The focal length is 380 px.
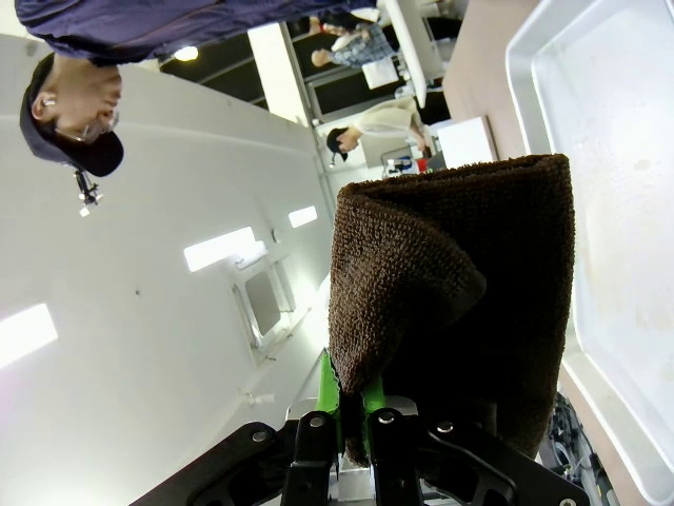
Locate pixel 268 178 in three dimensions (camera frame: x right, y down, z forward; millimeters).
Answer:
(-784, -938, 4278)

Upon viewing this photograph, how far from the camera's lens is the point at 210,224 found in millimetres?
3004

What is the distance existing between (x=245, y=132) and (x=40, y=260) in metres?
2.99

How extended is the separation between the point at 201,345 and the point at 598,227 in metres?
2.60

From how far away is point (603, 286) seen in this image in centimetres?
29.7

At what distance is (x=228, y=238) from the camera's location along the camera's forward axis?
125.83 inches

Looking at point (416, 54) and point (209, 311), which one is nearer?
point (416, 54)

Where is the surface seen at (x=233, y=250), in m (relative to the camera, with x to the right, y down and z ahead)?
(-0.894, -0.091, 3.242)

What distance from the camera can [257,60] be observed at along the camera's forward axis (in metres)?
6.31

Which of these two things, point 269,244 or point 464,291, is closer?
point 464,291

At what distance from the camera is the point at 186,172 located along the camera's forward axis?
2851 mm

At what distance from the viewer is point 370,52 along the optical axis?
3827 mm

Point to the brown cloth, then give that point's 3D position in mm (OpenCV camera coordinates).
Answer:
(453, 295), at (34, 10, 108)

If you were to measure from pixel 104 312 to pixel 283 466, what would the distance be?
6.990 feet

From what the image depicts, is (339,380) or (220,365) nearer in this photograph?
(339,380)

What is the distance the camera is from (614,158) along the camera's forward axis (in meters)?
0.23

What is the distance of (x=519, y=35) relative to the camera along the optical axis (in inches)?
10.82

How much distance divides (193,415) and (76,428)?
0.90 meters
